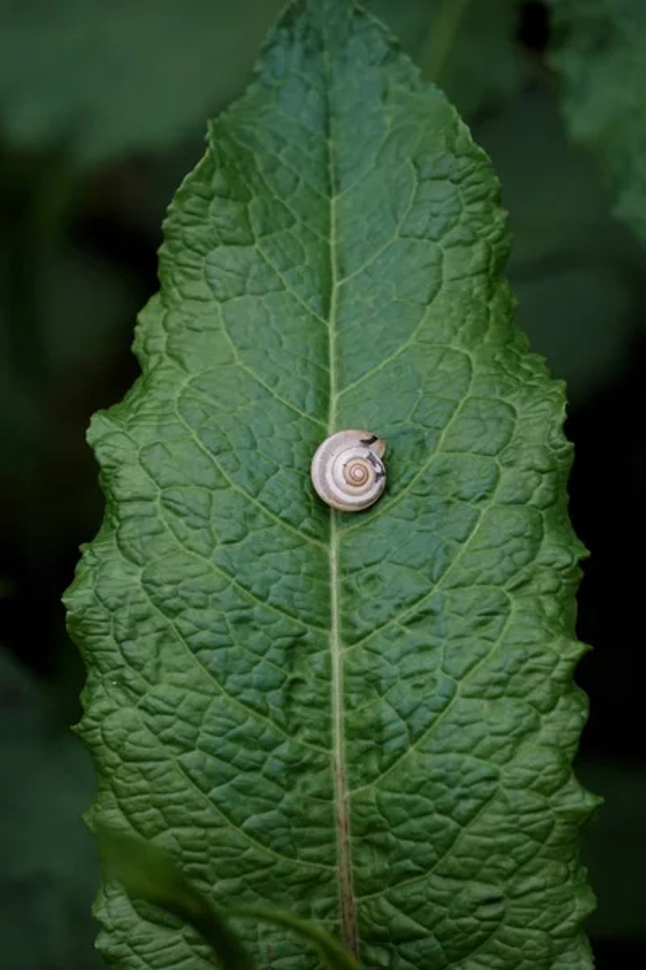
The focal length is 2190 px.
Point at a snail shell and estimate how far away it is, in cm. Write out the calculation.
Pixel: (349, 471)
Edge pixels: (339, 508), (360, 432)
Apparent size = sqrt((360 - 339)**2 + (508 - 432)**2) = 79 px
Actual size ~ 1.5 cm
Distance = focal length * actual size / apparent size = 2190 * 1.5 / 79 = 41.6 cm
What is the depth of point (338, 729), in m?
0.42
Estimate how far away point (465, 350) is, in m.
0.43
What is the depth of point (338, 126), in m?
0.45
